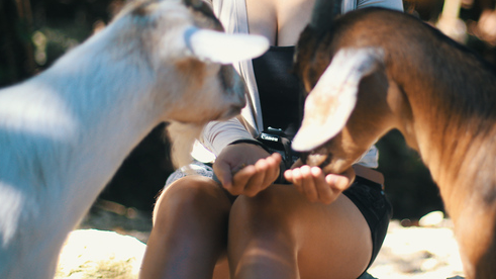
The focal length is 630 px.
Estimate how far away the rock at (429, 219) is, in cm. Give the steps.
Endpoints: (418, 220), (444, 217)
True span ~ 26.4 cm
Span in pixels = sqrt((444 - 418)**2 + (220 - 217)**2) = 26 px
Depth = focal length * true span / span in pixels = 630 * 26.4 / 26 = 639.7 cm
